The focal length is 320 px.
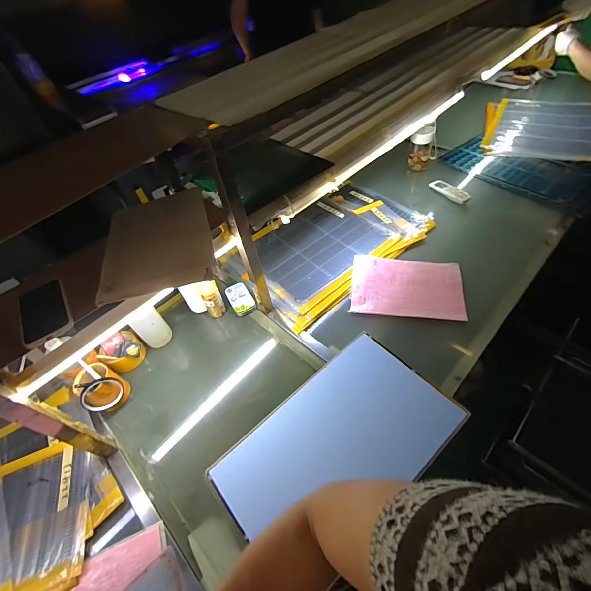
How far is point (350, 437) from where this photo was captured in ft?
2.213

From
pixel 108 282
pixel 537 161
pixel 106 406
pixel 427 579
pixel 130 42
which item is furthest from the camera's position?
pixel 130 42

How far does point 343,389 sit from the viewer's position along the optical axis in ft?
2.385

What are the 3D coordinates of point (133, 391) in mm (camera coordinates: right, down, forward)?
(-414, 247, 813)

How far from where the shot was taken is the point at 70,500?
62.4cm

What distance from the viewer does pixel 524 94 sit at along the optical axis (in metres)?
1.825

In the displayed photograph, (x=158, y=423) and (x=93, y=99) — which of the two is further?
(x=93, y=99)

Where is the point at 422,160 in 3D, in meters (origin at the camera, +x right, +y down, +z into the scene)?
(0.504, -0.537, 1.255)

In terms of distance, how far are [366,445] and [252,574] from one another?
40.3 cm

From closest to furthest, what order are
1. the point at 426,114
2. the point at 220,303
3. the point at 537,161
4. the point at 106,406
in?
the point at 106,406
the point at 220,303
the point at 426,114
the point at 537,161

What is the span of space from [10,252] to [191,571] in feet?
3.178

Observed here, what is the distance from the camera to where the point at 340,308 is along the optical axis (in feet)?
2.918

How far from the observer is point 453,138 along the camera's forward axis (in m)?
1.872

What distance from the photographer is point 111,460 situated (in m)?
0.673

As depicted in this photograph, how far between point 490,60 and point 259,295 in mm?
1191

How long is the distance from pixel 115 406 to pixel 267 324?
412 millimetres

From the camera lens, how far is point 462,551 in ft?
0.565

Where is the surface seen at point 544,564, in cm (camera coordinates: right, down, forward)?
(11.1, 12.0, 14.1)

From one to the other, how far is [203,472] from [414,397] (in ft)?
1.552

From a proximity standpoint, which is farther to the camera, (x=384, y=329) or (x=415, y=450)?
(x=384, y=329)

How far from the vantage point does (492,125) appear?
4.635 feet

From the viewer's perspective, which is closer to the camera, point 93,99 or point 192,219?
point 192,219

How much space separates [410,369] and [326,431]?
0.245 metres
